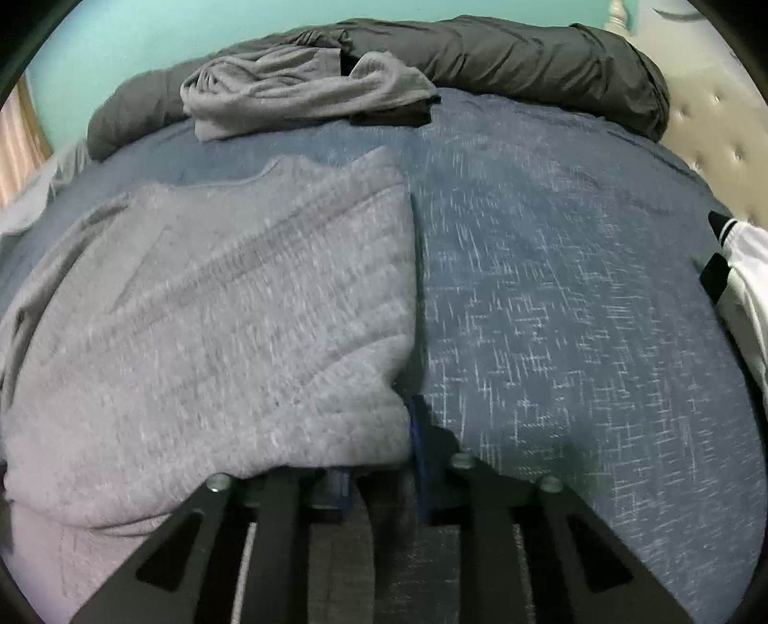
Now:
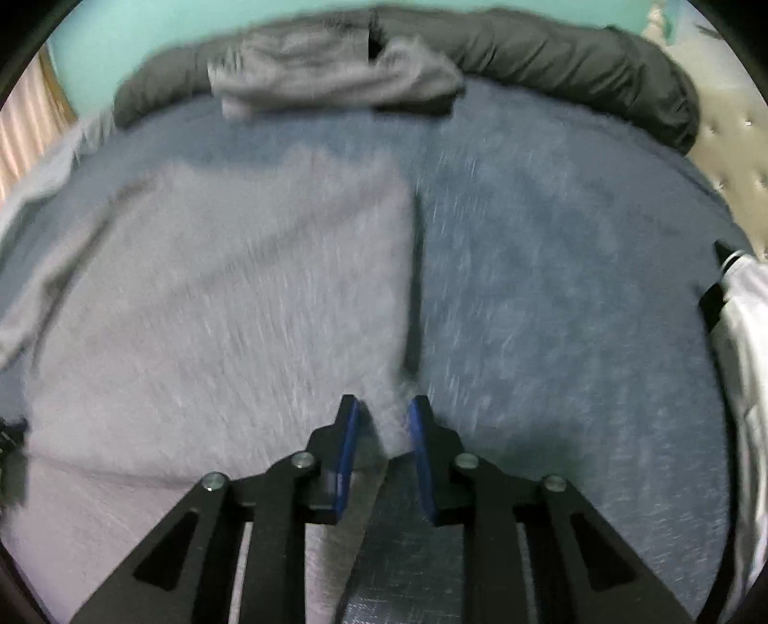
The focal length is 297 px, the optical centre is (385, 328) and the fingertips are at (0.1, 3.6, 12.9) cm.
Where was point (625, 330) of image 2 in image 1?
[644, 308]
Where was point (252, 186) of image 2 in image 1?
[230, 198]
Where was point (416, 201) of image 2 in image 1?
[411, 199]
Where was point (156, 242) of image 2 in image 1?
[129, 260]
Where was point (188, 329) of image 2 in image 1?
[158, 349]
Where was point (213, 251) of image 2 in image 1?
[189, 264]
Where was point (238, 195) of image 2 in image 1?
[218, 206]
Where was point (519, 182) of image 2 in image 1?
[511, 176]
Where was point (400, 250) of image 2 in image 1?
[404, 245]
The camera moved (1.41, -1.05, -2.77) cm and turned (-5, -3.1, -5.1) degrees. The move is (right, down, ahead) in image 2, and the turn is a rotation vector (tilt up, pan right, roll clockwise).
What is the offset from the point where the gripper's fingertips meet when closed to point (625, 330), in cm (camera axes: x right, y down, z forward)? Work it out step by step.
In image 1: (644, 308)
Lens distortion: too large to triangulate
Depth by eye ≈ 16.4 cm
Right of the camera ≈ 17.5 cm
Down from the camera ≈ 0.2 cm
Offset = (right, down, depth) − fingertips = (17.5, 0.2, 16.4) − (0.1, 3.6, 12.9) = (17.4, -3.4, 3.5) cm
Between the fingers? no
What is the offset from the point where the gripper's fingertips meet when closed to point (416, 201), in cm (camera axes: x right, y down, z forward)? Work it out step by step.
In image 1: (411, 199)
Lens distortion: small
With the camera's turn undone = (411, 199) rotated by (5, 3.1, 5.1) degrees = (442, 170)
Shift in y = 170 − 201 = -31 px
Pixels from centre = 170 − 328 = -158 px
Depth = (focal length × move down − pixels from centre × move ahead) ÷ shift = (297 × (-1.05) − (-158) × (-2.77)) ÷ (-31) = (-311.85 − 437.66) ÷ (-31) = -749.51 ÷ (-31) = 24.2 cm
Right of the camera ≈ 2.7 cm
Down from the camera ≈ -11.0 cm
Offset = (right, down, depth) − fingertips = (2.7, -11.0, 24.2) − (0.1, 3.6, 12.9) = (2.6, -14.6, 11.3) cm
Between the fingers? no
